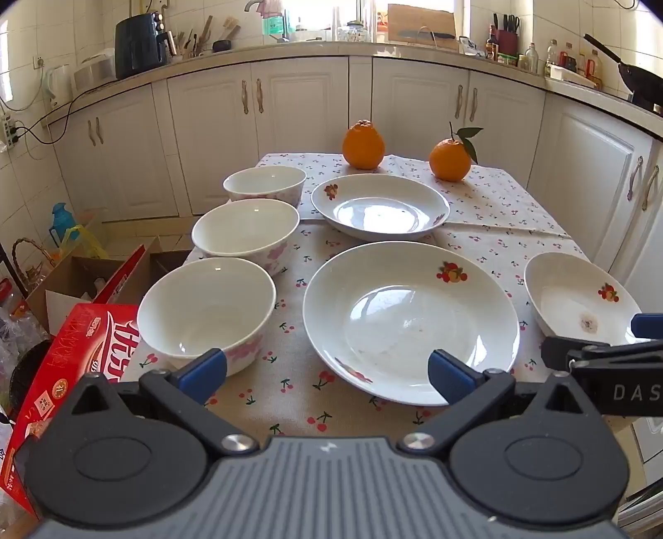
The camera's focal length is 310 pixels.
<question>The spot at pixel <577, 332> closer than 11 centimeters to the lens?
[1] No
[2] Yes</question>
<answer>1</answer>
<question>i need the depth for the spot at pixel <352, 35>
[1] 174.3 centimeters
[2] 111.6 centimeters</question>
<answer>2</answer>
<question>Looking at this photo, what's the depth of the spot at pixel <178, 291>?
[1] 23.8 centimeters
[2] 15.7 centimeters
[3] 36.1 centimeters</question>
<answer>1</answer>
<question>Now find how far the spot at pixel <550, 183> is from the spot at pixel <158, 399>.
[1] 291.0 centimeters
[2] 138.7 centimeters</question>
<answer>2</answer>
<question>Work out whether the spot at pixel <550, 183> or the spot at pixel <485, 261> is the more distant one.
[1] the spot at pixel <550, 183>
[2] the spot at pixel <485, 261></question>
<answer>1</answer>
